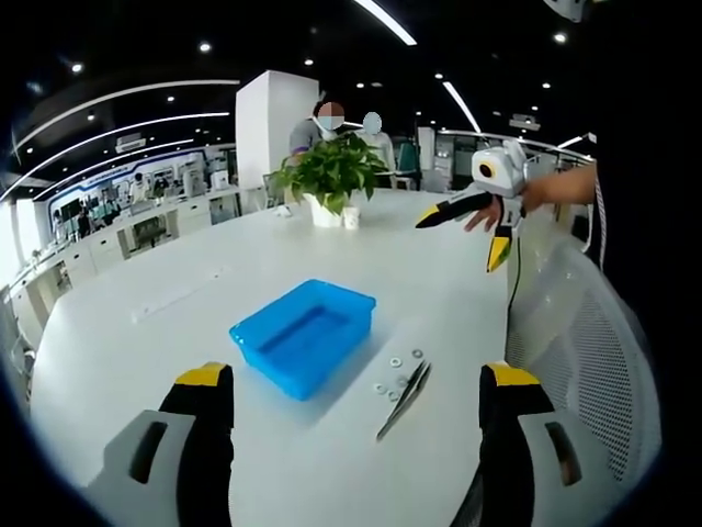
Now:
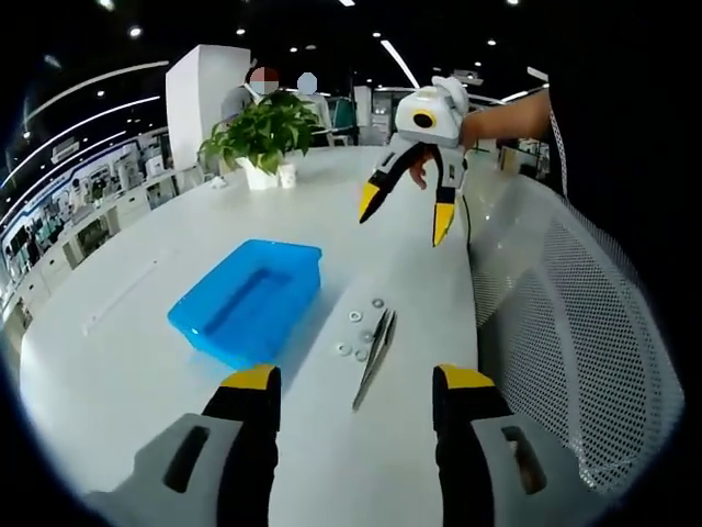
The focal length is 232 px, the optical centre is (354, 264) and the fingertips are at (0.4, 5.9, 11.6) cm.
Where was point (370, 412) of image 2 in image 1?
[393, 443]
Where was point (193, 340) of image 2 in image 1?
[247, 356]
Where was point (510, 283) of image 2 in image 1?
[540, 347]
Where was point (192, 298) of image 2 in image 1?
[254, 320]
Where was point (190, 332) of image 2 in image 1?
[247, 348]
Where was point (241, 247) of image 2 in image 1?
[304, 285]
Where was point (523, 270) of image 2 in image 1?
[553, 336]
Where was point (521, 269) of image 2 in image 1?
[552, 335]
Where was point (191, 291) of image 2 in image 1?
[254, 315]
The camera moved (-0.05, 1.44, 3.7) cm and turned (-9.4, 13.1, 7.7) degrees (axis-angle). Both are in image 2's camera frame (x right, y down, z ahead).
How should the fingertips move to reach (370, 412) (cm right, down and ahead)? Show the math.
Match in image 1: (393, 443)
Lens distortion: too large to triangulate
Depth ~ 16.5 cm
Right of the camera ~ 1.3 cm
Down from the camera ~ 12.3 cm
Offset = (right, down, depth) - fingertips = (1.3, 12.3, 16.5) - (0.4, 5.9, 11.6) = (0.9, 6.4, 4.9) cm
Is that point where the fingertips would close? no
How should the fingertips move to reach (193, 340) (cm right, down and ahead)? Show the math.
Match in image 1: (247, 356)
Lens distortion: too large to triangulate
Depth ~ 18.5 cm
Right of the camera ~ -16.4 cm
Down from the camera ~ 7.7 cm
Offset = (right, down, depth) - fingertips = (-16.4, 7.7, 18.5) - (0.4, 5.9, 11.6) = (-16.8, 1.8, 6.9) cm
Is that point where the fingertips would close? no
